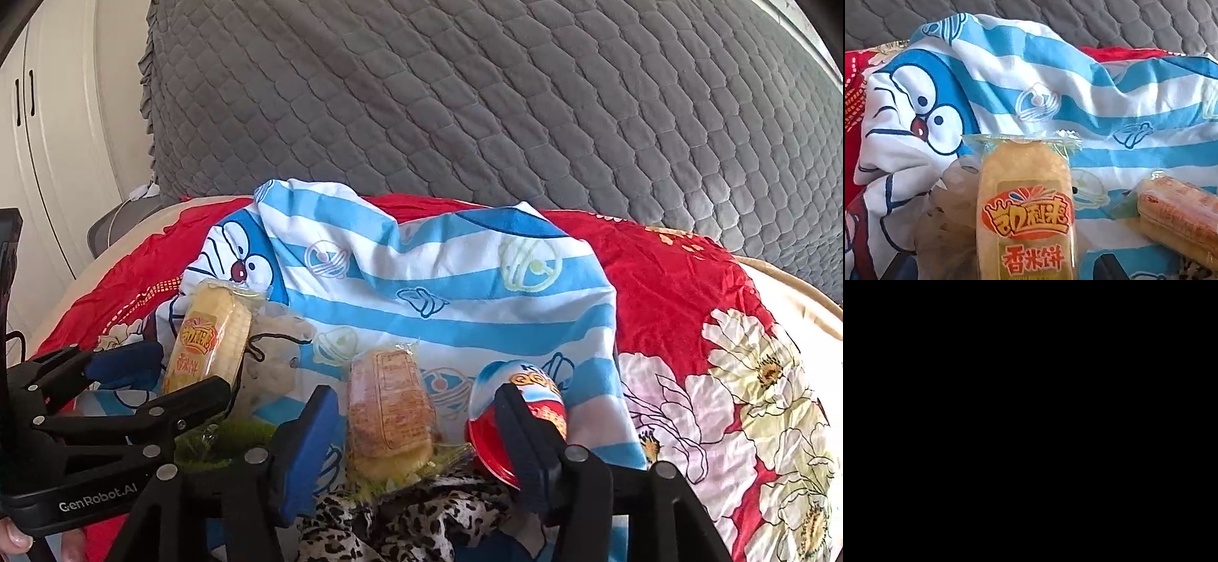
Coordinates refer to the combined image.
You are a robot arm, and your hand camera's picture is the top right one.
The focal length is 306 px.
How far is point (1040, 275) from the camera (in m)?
0.109
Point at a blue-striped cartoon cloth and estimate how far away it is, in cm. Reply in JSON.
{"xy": [1063, 106], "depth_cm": 21.5}
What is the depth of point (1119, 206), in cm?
19.2
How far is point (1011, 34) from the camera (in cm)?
18.7
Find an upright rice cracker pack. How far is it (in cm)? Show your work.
Pixel: (1028, 240)
Opposite edges: (976, 238), (1075, 236)
Size in the image = √((1075 - 976)² + (238 - 236)²) = 99 px
Real size ≈ 3.8 cm
Depth = focal length · real size / size in the image = 306 · 3.8 / 99 = 11.7 cm
